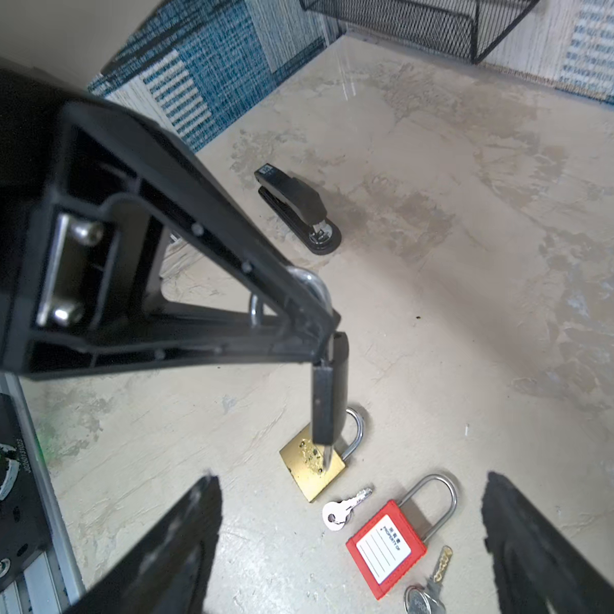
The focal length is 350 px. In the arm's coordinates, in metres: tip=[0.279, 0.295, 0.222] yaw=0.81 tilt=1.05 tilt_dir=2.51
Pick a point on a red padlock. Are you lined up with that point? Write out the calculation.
Red padlock: pixel (386, 546)
Going straight down, the gripper lands at: (405, 524)
Offset right in the picture ≈ -0.014 m
Offset up in the picture ≈ -0.012 m
Picture right, in the arm's axes = (cos(yaw), sin(yaw)) = (cos(0.81), sin(0.81)) = (0.689, 0.724)
Picture up, in the arm's axes = (-sin(yaw), cos(yaw)) = (-0.724, 0.689)
Move = offset right × picture right + offset up × picture up = -0.014 × (0.689, 0.724) + (-0.012) × (-0.724, 0.689) = (-0.001, -0.018) m
Target = tip + move = (0.279, 0.295) + (-0.001, -0.018) = (0.278, 0.277) m
Length of the move = √((-0.001)² + (-0.018)²) = 0.018 m
Lined up (within 0.02 m)? 0.018 < 0.02, so yes
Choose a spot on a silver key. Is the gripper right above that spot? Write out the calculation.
Silver key: pixel (335, 512)
Going straight down, the gripper lands at: (405, 524)
Offset right in the picture ≈ -0.056 m
Offset up in the picture ≈ 0.009 m
Picture right, in the arm's axes = (cos(yaw), sin(yaw)) = (cos(0.81), sin(0.81)) = (0.689, 0.724)
Picture up, in the arm's axes = (-sin(yaw), cos(yaw)) = (-0.724, 0.689)
Move = offset right × picture right + offset up × picture up = -0.056 × (0.689, 0.724) + 0.009 × (-0.724, 0.689) = (-0.045, -0.034) m
Target = tip + move = (0.279, 0.295) + (-0.045, -0.034) = (0.234, 0.261) m
Length of the move = √((-0.045)² + (-0.034)²) = 0.056 m
Lined up (within 0.02 m)? 0.056 ≥ 0.02, so no
